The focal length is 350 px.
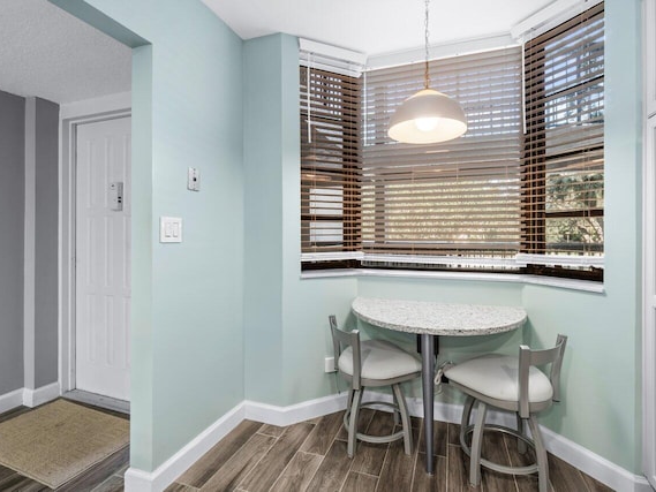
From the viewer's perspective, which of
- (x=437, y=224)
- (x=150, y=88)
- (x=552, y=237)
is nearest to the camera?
(x=150, y=88)

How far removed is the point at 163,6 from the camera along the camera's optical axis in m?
1.71

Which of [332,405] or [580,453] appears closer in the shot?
[580,453]

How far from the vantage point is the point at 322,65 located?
2.41m

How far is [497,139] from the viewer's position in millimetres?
2253

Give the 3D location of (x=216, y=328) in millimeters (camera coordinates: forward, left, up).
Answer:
(2117, 669, -498)

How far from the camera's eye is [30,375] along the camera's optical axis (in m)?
2.71

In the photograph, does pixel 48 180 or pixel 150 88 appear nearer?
pixel 150 88

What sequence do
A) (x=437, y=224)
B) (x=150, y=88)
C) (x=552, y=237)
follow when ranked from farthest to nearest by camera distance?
(x=437, y=224) > (x=552, y=237) > (x=150, y=88)

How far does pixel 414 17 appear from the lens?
6.75 ft

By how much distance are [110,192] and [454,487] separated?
2951 millimetres

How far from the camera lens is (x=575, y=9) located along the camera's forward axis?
1.87 m

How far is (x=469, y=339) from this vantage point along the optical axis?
2266 mm

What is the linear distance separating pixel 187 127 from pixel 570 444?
8.76 feet

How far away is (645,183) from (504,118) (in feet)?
3.02

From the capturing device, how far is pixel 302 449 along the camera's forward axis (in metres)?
2.02

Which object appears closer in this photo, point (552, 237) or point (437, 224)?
point (552, 237)

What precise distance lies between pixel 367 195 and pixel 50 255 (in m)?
2.52

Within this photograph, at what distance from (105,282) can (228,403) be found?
4.65ft

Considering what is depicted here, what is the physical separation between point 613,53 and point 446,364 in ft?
6.11

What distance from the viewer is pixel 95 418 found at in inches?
97.3

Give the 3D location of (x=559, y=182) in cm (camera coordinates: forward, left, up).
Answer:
(200, -134, 37)

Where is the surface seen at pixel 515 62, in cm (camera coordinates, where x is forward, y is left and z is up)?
(222, -120, 117)
